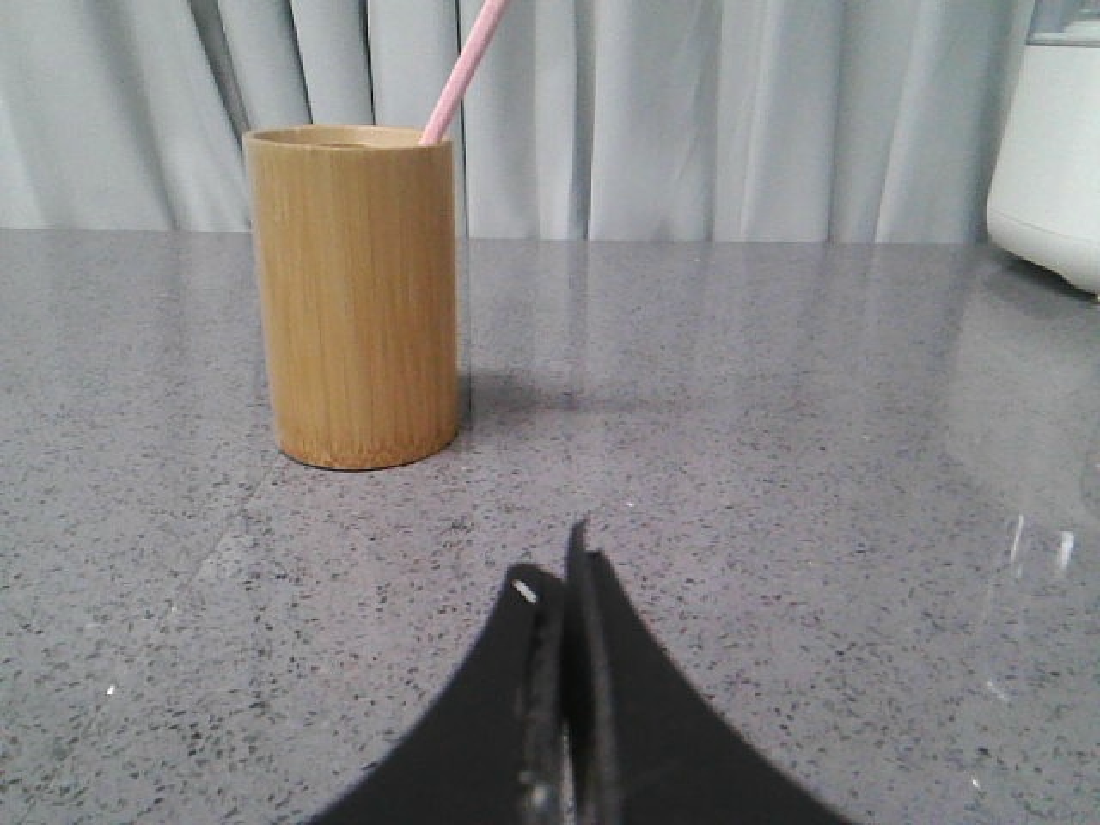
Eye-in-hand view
How wide should I open the fingers to get around the tan bamboo holder?

7.7 cm.

what is distance between the chopstick @ column 466, row 73 and the tan bamboo holder @ column 356, row 298

9.5 cm.

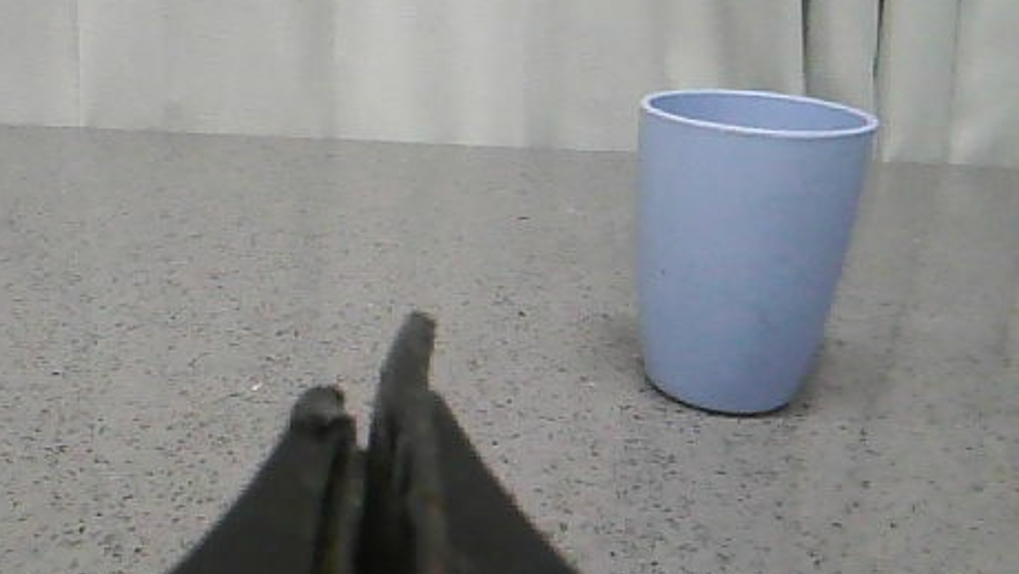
what is distance between the blue cup @ column 756, row 253 and the grey speckled worktop @ column 7, row 404

26.0 cm.

